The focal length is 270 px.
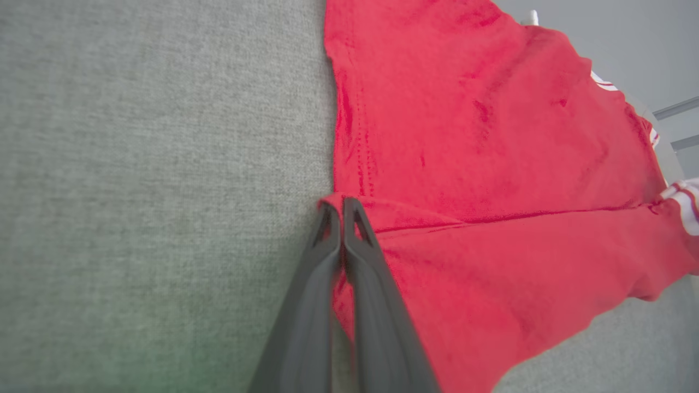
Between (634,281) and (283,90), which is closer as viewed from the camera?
(283,90)

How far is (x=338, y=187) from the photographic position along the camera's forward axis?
0.109 metres

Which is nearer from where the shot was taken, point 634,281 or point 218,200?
point 218,200

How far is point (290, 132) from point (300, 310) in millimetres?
71

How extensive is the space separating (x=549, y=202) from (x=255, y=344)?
0.188 m

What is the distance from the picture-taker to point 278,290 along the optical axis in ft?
0.296

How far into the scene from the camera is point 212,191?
91mm

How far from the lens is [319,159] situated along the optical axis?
110mm

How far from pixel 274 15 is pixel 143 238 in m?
0.111

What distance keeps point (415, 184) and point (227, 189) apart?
0.083 metres

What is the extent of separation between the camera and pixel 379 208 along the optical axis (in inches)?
4.51

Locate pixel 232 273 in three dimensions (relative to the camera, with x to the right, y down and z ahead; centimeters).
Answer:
(-3.8, 2.8, 8.6)

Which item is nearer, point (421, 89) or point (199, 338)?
point (199, 338)

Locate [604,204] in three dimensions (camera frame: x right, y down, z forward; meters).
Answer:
(0.198, 0.012, 0.198)

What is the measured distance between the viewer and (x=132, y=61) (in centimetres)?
9.3

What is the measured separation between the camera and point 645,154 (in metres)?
0.263

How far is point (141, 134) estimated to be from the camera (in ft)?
0.286

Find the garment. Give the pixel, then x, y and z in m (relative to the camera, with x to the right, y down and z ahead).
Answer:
(480, 164), at (0.074, -0.014, 0.148)
